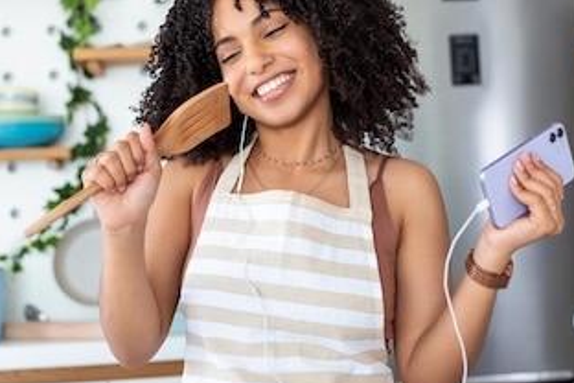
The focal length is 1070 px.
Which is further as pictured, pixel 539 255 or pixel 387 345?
pixel 539 255

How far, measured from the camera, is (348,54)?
168cm

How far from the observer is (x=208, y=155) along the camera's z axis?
1.71 m

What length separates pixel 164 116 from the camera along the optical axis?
1.78 meters

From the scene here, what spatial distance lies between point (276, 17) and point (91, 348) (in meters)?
1.21

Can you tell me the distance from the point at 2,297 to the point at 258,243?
1.39 metres

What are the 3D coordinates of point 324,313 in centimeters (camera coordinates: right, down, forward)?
(5, 17, 153)

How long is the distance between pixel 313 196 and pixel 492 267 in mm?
312

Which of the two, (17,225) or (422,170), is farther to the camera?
(17,225)

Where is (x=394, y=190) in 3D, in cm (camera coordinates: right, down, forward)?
(16, 0, 165)

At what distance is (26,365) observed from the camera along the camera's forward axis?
8.40ft

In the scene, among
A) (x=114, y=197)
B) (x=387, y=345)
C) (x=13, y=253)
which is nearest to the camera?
(x=114, y=197)

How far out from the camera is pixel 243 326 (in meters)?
1.52

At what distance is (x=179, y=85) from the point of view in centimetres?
178

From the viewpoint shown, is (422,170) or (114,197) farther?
(422,170)

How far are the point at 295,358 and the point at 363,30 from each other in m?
0.55

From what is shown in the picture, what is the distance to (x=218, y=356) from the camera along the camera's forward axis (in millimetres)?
1517

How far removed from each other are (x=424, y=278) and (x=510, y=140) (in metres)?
1.20

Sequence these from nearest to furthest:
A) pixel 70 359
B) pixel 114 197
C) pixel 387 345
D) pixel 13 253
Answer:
1. pixel 114 197
2. pixel 387 345
3. pixel 70 359
4. pixel 13 253

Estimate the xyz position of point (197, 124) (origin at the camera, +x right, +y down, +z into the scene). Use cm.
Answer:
(-12, -9, 149)

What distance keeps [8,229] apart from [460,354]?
1834mm

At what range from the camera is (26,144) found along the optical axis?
2.89 m

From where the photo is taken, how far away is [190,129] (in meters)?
1.49
